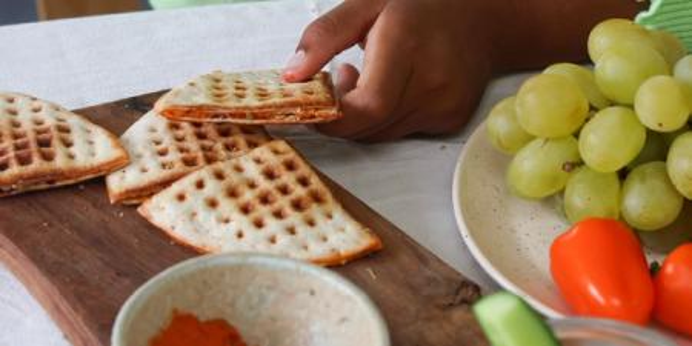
- sensor-to-green grape at (543, 166) distance: 24.6 inches
- the spot at (62, 39) farther than the waffle-patterned tortilla at (262, 211) by: 6.7 inches
- distance from camera to the orange bell pepper at (603, 271): 22.2 inches
